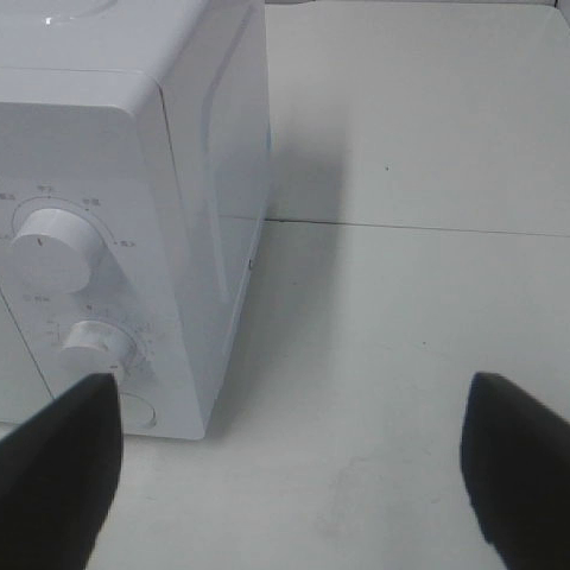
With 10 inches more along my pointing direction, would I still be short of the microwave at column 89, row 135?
No
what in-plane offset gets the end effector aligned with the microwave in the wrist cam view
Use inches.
left: 3.0 / up: 1.4
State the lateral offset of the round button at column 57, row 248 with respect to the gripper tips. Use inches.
left: 3.8
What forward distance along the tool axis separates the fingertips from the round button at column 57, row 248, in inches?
5.6
